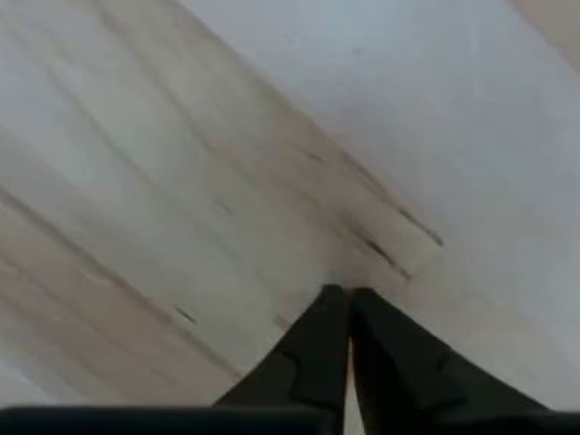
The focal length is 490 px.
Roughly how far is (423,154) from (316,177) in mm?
18

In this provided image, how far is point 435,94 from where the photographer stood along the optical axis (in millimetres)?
80

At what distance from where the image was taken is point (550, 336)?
9.0cm

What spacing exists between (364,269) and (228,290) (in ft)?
0.081

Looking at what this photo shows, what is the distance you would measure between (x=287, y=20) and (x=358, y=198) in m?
0.031

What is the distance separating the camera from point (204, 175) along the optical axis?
0.084 m

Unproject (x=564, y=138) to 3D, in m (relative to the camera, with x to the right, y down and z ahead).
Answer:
(0.046, -0.013, 0.082)

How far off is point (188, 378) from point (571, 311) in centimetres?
7.3

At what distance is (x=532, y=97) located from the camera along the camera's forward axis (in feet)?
0.263

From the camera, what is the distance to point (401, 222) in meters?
0.085

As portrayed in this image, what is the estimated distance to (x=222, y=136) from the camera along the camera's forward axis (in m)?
0.082

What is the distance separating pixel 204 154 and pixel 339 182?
23mm

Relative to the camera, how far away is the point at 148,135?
3.23 inches

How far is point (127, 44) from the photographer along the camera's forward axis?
79 mm

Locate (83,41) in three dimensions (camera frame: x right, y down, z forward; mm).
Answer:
(-33, -28, 79)

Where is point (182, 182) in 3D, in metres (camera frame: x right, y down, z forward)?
(-0.018, -0.006, 0.084)

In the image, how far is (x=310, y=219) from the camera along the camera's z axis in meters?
0.085

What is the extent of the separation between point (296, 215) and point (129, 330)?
0.123ft
